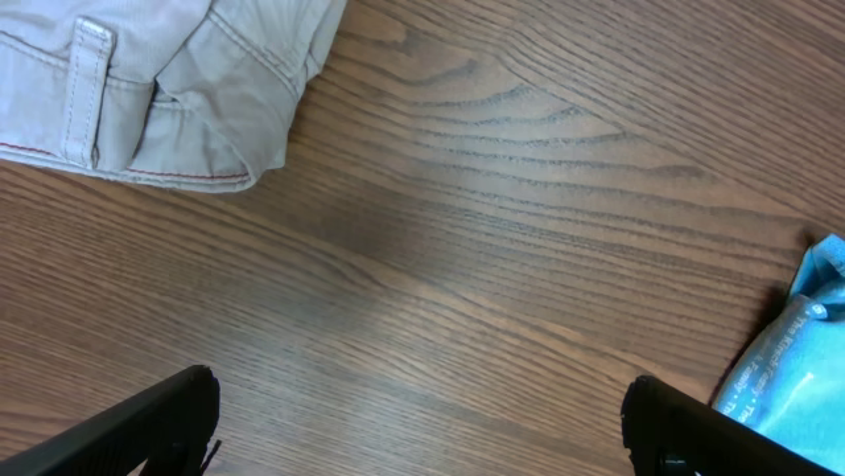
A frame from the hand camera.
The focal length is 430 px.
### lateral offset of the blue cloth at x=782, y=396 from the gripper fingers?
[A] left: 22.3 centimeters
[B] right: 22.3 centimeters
[B] right: 22.3 centimeters

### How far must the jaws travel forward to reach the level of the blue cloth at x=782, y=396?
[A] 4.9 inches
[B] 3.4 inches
[A] 4.9 inches

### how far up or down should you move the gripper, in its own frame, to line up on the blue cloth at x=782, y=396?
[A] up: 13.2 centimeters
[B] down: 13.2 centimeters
[B] down: 13.2 centimeters

